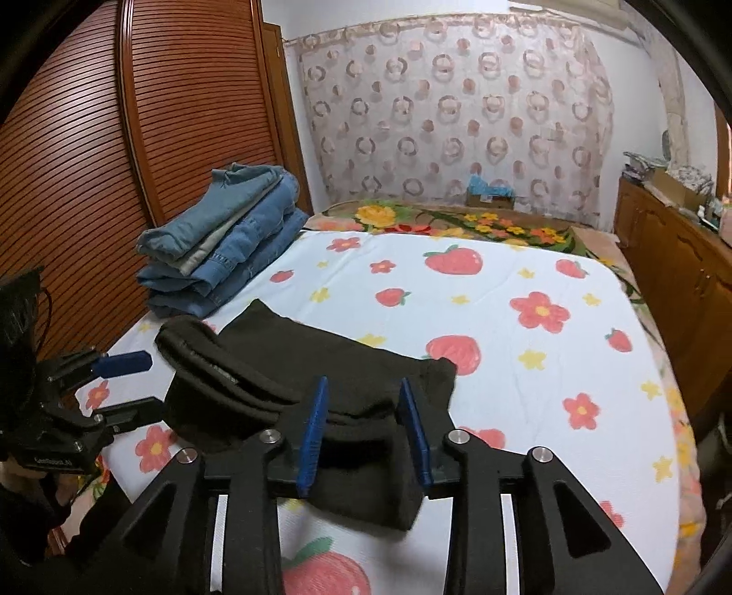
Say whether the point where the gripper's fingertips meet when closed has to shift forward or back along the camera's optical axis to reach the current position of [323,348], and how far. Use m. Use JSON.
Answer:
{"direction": "forward", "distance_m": 0.125}

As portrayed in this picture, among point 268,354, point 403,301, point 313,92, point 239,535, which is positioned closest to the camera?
point 239,535

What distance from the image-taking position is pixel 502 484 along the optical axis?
0.063m

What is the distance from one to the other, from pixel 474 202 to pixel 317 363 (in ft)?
5.949

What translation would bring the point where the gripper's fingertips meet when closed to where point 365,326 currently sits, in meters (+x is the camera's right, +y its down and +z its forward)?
(0.000, -0.022, 0.158)

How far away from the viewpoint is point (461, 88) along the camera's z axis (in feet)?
4.556

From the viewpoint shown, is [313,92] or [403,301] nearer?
[403,301]

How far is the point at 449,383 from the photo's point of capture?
0.211 m

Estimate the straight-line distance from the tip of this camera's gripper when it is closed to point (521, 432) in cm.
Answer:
13.0

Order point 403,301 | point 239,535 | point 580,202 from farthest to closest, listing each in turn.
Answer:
point 580,202, point 403,301, point 239,535

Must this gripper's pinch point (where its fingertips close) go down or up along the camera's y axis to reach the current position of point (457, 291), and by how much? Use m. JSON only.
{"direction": "up", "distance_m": 0.060}

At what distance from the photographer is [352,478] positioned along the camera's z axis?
150 mm

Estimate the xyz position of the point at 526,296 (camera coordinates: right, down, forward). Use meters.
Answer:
(0.187, -0.018, 0.290)

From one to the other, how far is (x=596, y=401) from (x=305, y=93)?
98.86 inches

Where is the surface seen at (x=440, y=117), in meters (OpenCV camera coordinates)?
(0.528, -1.353, 1.584)

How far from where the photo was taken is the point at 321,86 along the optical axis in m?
1.681

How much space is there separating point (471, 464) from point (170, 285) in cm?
39.3

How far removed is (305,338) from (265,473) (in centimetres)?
20.6

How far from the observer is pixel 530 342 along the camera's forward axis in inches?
9.34

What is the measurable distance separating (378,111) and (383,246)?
1872mm

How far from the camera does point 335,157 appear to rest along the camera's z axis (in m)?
2.051

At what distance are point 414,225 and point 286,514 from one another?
3.988ft

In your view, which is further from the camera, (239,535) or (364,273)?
(364,273)

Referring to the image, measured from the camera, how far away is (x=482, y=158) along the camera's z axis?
1654 mm

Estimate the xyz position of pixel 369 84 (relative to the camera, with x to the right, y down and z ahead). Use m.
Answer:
(0.037, -1.656, 1.580)

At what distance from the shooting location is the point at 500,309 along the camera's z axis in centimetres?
28.1

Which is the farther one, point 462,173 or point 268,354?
point 462,173
